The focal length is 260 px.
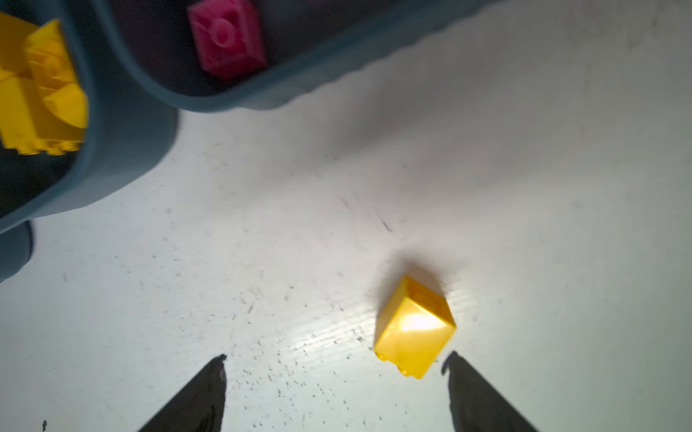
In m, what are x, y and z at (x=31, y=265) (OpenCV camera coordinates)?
(-0.299, 0.044, 0.242)

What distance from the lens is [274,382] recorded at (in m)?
0.21

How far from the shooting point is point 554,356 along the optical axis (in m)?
0.17

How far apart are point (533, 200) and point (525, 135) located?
0.114ft

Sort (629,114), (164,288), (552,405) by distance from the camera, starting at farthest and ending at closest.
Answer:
(164,288) → (552,405) → (629,114)

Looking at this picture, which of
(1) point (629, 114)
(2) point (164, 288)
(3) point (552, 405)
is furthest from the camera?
(2) point (164, 288)

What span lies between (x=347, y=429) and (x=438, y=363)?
0.09 metres

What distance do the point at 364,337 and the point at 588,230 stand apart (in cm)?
14.8

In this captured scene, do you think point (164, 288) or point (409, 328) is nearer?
point (409, 328)

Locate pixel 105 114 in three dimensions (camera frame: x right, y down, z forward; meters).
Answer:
(-0.130, -0.051, 0.139)

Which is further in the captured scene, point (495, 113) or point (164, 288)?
point (164, 288)

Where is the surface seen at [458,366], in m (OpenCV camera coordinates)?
(0.036, 0.046, 0.086)

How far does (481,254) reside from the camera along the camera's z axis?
166mm

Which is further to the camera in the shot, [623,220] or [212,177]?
[212,177]

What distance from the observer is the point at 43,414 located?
275mm

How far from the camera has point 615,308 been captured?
158 millimetres

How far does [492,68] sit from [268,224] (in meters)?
0.16

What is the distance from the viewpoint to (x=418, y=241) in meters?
0.17

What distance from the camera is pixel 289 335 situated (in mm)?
201

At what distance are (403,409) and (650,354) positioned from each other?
0.493 ft

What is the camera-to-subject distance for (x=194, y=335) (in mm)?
219

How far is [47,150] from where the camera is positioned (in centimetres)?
19.1

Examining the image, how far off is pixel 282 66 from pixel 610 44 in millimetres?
163
